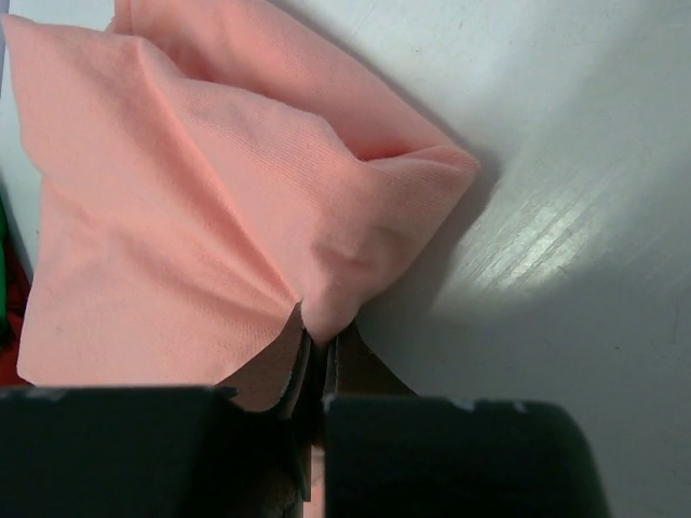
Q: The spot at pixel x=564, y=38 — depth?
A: About 98 mm
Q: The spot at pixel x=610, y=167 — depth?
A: About 95 mm
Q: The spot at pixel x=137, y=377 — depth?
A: About 189 mm
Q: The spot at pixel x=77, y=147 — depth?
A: About 180 mm
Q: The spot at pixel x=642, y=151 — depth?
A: About 91 mm
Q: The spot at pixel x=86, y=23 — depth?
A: About 275 mm
